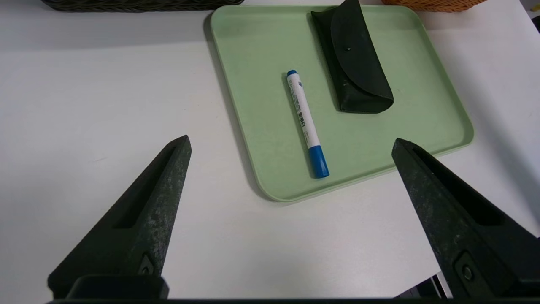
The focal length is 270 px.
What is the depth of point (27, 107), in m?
0.26
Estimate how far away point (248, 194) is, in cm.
30.2
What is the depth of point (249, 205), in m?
0.30
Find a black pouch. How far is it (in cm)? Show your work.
Pixel: (359, 78)
Edge pixels: (328, 67), (375, 51)
Apparent size = √((375 - 328)² + (67 - 51)²) = 50 px
Physical size ≈ 6.8 cm
Depth = focal length × physical size / apparent size = 270 × 6.8 / 50 = 36.7 cm
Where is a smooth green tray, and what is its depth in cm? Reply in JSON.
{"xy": [265, 36], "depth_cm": 37.7}
